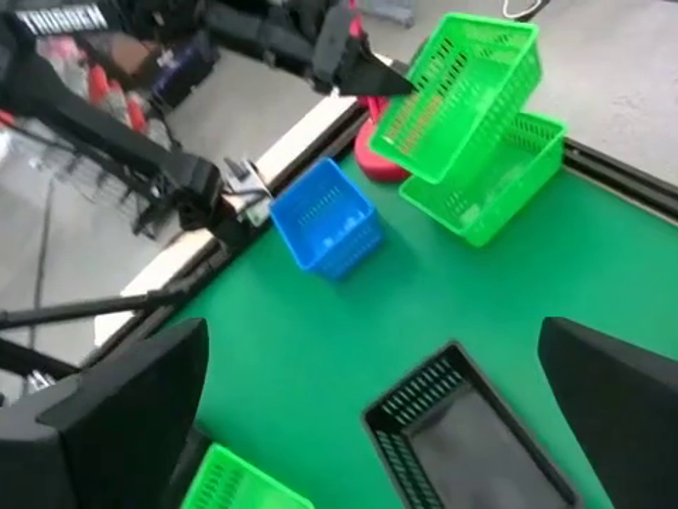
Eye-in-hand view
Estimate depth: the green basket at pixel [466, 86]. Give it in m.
0.494
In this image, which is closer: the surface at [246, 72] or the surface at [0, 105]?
surface at [0, 105]
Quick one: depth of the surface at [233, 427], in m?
0.552
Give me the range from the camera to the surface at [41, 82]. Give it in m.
0.524
